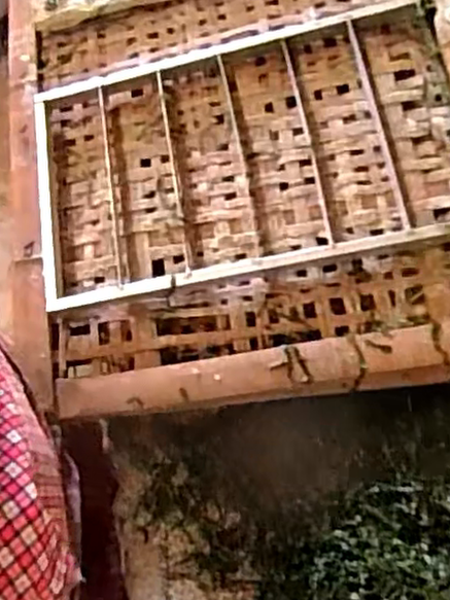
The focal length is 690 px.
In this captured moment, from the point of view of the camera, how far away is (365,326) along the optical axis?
0.616 m

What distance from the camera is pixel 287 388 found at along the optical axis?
24.06 inches

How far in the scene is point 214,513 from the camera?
62.7cm

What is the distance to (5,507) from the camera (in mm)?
303

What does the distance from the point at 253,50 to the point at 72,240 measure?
267mm

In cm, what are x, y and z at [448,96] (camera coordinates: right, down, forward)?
(19.6, -18.4, 64.7)

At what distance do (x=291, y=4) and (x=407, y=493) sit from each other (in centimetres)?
49.8

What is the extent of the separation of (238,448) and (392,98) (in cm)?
35.8

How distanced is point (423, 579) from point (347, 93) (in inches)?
16.93

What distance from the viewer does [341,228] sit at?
2.100 feet

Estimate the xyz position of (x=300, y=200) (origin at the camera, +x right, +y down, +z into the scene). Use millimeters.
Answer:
(67, -94, 654)

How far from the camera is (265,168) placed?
67.3cm

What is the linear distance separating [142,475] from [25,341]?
0.165 meters

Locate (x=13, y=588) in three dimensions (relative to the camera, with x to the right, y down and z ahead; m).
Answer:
(-0.091, 0.123, 0.291)

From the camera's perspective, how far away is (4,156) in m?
1.614

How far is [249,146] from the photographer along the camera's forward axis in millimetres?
683

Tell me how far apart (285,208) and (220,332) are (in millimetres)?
131

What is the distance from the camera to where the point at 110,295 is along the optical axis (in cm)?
63.0
